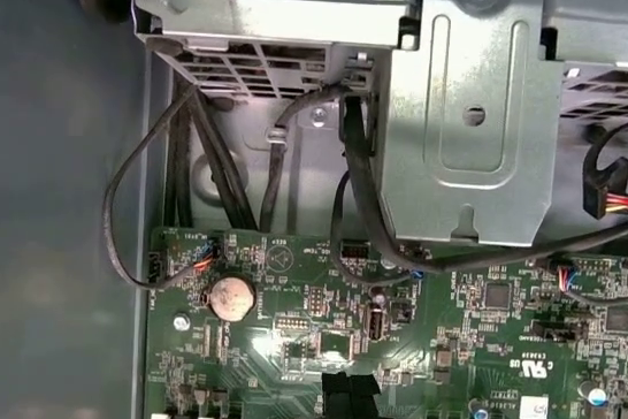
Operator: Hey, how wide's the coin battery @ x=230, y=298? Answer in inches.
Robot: 0.8 inches.
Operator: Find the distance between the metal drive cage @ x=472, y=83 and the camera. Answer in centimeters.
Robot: 12.5 centimeters.
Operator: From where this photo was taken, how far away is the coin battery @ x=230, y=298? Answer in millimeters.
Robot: 205 millimeters.
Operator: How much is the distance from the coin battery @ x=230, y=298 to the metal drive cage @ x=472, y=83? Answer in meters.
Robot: 0.137 meters.
